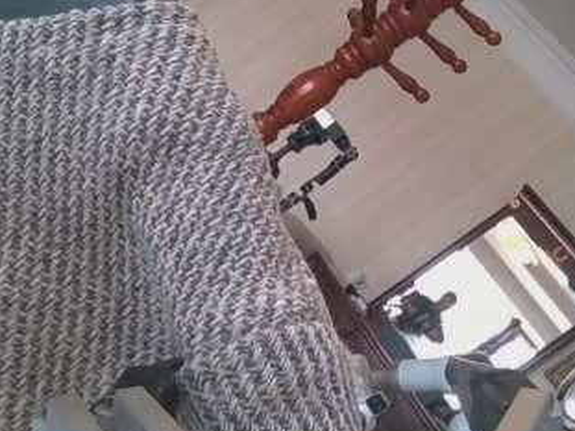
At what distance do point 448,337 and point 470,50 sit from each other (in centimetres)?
157.5

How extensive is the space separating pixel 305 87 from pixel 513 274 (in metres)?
2.409

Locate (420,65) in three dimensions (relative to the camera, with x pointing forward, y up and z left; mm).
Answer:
(4027, 833, -740)

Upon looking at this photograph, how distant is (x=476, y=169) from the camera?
378.7cm

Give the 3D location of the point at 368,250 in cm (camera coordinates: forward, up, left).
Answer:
(382.3, -18.6, -42.8)

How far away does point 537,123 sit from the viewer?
12.355ft

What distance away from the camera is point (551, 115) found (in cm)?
375.6

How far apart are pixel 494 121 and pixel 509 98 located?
146 mm

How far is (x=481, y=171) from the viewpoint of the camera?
377.4 cm

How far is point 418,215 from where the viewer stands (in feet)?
12.463

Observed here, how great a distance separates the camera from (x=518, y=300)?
11.405ft

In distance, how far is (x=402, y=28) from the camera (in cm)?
141.3

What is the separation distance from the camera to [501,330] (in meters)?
3.461

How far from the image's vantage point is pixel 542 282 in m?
3.465

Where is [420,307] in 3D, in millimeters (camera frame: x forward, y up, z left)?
(3601, -459, -660)
